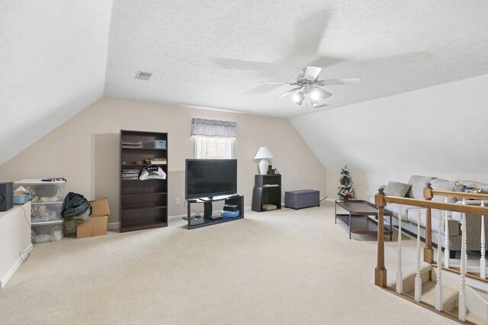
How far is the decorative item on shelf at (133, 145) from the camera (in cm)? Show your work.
Edge pixels: (121, 144), (142, 144)
Real size ≈ 38.6 cm
Size in the image = 142 - 121 = 21 px
Focal length ≈ 260 px
Distance from the camera = focal length × real size / size in the image = 260 × 38.6 / 21 = 477.9 cm
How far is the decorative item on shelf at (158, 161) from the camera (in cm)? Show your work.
Edge pixels: (149, 161), (167, 161)
Real size ≈ 33.4 cm
Size in the image = 167 - 149 = 18 px
Distance from the camera = focal length × real size / size in the image = 260 × 33.4 / 18 = 482.4 cm
